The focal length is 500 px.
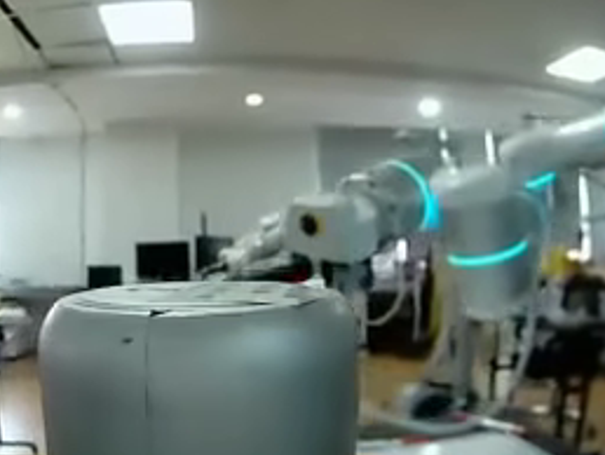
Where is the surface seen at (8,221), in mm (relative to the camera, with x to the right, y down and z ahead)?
(-2882, -82, 4293)

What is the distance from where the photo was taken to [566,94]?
14.546ft

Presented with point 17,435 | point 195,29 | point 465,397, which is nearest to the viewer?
point 465,397

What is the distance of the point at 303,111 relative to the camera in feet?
16.177

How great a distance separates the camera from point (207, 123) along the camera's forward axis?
16.023 ft

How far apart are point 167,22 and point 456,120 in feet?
11.175

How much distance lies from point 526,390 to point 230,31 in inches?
128.30

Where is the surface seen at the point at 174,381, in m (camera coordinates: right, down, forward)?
(-0.016, 0.020, 0.062)

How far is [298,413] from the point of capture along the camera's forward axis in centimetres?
6.8

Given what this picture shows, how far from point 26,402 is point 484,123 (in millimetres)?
5235

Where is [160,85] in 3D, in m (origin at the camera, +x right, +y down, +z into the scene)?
(-1.166, -1.215, 3.964)

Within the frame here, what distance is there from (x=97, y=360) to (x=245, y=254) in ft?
5.557

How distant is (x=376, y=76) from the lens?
4089 millimetres

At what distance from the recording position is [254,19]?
3.227 metres

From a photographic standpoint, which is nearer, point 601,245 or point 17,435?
point 17,435

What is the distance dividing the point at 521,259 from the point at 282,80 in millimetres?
3807

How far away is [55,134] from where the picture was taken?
176.60 inches

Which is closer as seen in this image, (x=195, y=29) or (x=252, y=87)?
(x=195, y=29)

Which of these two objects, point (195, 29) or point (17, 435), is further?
point (195, 29)

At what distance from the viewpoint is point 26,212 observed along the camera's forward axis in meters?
4.358

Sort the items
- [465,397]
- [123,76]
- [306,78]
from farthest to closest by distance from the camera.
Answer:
[306,78]
[123,76]
[465,397]

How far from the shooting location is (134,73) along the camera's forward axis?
12.021 feet

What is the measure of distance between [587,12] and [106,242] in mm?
4642
